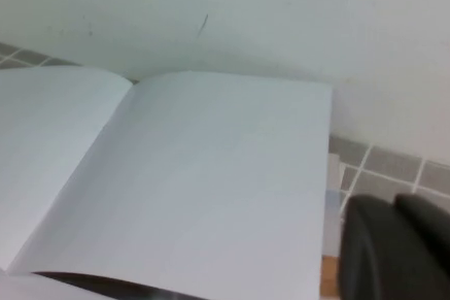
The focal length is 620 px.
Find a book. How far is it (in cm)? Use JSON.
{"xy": [177, 181], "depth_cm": 50.1}
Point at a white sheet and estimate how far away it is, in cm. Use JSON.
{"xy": [196, 195], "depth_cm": 48.5}
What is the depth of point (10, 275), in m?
0.442
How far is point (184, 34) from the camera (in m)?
0.694
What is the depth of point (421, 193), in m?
0.568
